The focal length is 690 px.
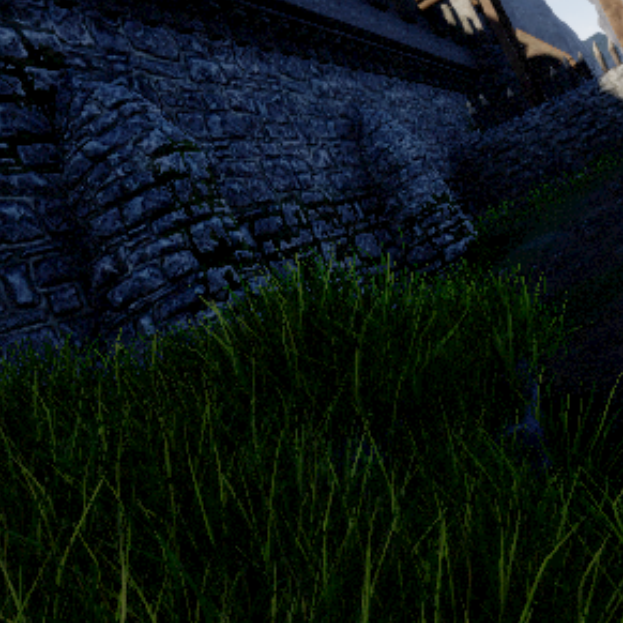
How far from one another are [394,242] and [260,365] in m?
14.7

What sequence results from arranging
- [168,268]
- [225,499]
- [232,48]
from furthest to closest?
1. [232,48]
2. [168,268]
3. [225,499]

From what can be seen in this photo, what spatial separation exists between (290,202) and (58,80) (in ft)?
18.1

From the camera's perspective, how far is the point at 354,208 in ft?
55.9

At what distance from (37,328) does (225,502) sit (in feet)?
22.7

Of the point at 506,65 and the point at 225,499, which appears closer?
the point at 225,499

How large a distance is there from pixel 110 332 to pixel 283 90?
8.84 meters

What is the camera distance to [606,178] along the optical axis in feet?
60.3

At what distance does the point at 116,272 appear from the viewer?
9609 millimetres

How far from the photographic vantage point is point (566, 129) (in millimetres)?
23224

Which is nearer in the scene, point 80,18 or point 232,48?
point 80,18

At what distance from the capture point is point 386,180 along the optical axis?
18410 millimetres

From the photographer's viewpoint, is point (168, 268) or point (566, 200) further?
point (566, 200)

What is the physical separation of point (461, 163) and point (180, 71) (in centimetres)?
1510

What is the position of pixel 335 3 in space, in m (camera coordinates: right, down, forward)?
(0.71, -9.44, 19.73)

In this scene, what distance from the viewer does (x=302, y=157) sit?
15.8 meters

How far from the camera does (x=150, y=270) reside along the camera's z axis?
949 centimetres

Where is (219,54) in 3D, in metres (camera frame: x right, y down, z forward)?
(-1.97, -5.59, 14.37)

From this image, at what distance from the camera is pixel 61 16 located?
430 inches

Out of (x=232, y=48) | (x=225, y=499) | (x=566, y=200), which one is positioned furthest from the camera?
(x=566, y=200)

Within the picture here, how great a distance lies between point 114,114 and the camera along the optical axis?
996 cm

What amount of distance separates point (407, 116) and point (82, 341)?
16579 mm

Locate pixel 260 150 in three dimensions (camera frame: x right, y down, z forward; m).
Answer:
(-1.07, -3.47, 14.38)
